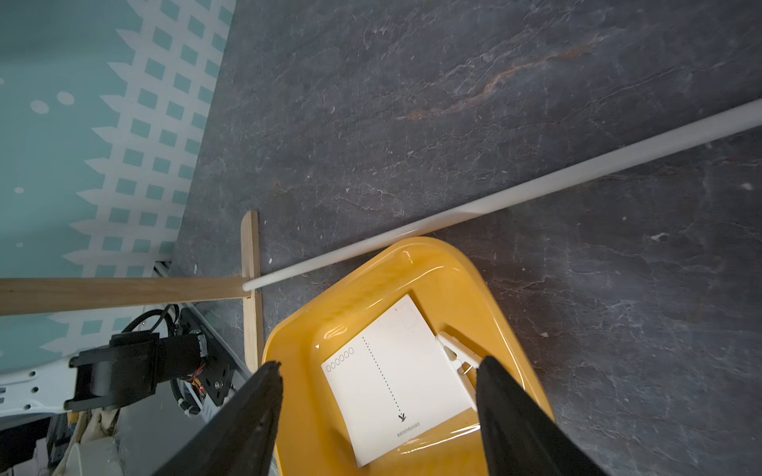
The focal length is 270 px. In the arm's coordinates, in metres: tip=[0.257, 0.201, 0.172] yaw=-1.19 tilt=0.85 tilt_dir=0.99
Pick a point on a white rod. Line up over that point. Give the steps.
White rod: at (472, 209)
Spot straight below the gripper: (478, 328)
Error right in the image ≈ 0.005 m (measured parallel to the ground, though from here the point appears left of the landing spot)
Error up in the image ≈ 0.092 m
Image right, in the arm's axes = (cos(yaw), sin(yaw)) = (cos(-1.19), sin(-1.19)) = (0.372, -0.928)
Image up, in the arm's axes = (-sin(yaw), cos(yaw)) = (0.928, 0.372)
Move = error right × image right + error up × image up = 0.005 × (0.372, -0.928) + 0.092 × (0.928, 0.372) = (0.087, 0.030) m
Goal = tip + move = (0.257, 0.201) + (0.087, 0.030) = (0.344, 0.231) m
Length of the move = √(0.087² + 0.030²) = 0.092 m
Lined up before the move (within 0.02 m)? 0.092 ≥ 0.02, so no
